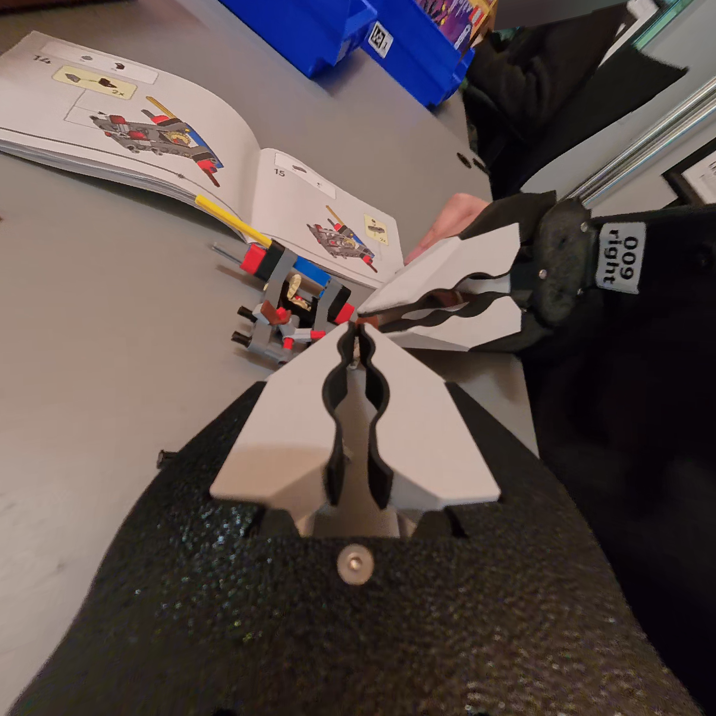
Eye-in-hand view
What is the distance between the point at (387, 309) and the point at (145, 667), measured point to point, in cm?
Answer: 13.6
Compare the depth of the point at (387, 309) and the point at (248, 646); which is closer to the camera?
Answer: point at (248, 646)
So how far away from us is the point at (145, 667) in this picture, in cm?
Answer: 4.0
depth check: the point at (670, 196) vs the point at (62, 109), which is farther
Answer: point at (670, 196)
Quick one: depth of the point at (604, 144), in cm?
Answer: 287.5
